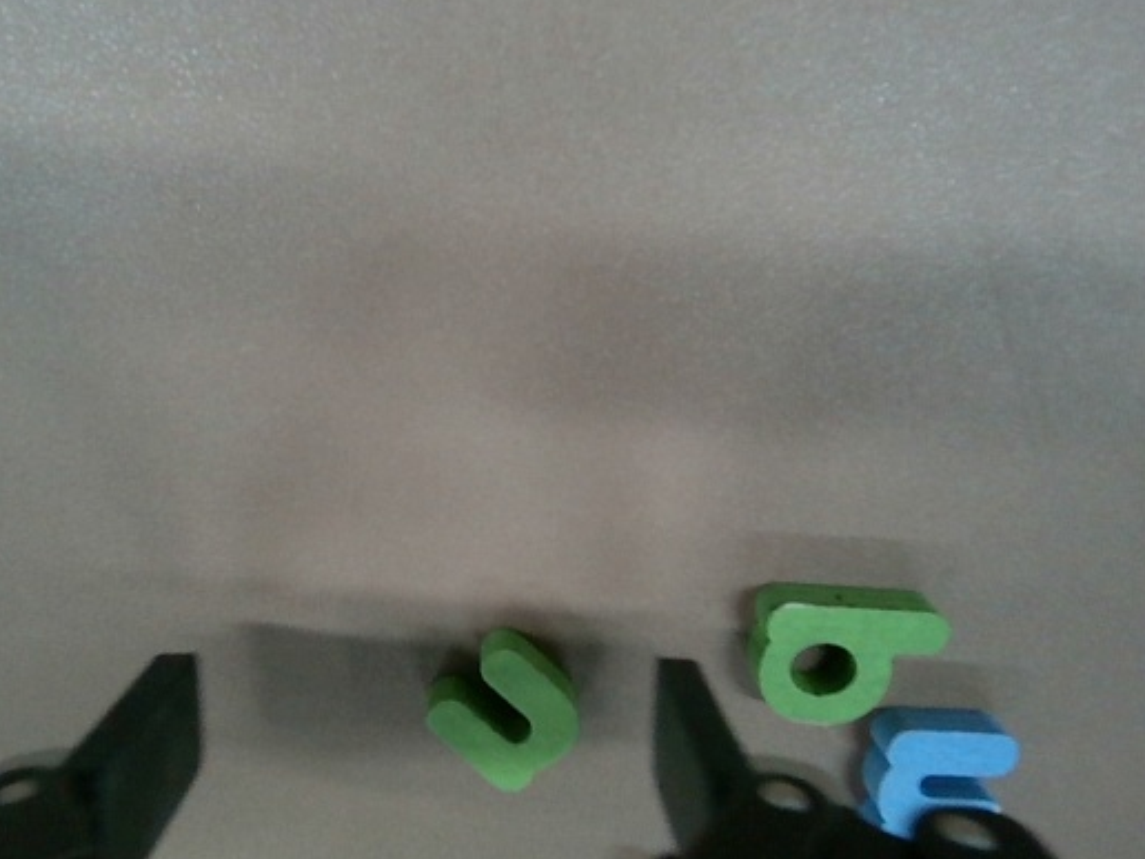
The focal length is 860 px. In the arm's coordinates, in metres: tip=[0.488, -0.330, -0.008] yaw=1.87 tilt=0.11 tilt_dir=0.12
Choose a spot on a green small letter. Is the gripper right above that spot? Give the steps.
Green small letter: at (507, 706)
Spot straight below the gripper: (425, 714)
Gap right in the image ≈ 0.016 m
Gap up in the image ≈ 0.001 m
Image right, in the arm's axes = (cos(yaw), sin(yaw)) = (cos(1.87), sin(1.87)) = (-0.295, 0.956)
Image up, in the arm's axes = (-sin(yaw), cos(yaw)) = (-0.956, -0.295)
Move = gap right * image right + gap up * image up = 0.016 * (-0.295, 0.956) + 0.001 * (-0.956, -0.295) = (-0.006, 0.015) m
Target = tip + move = (0.488, -0.330) + (-0.006, 0.015) = (0.482, -0.315) m
Distance to move = sqrt((-0.006)^2 + 0.015^2) = 0.016 m
Lined up (within 0.02 m)? 0.016 < 0.02, so yes
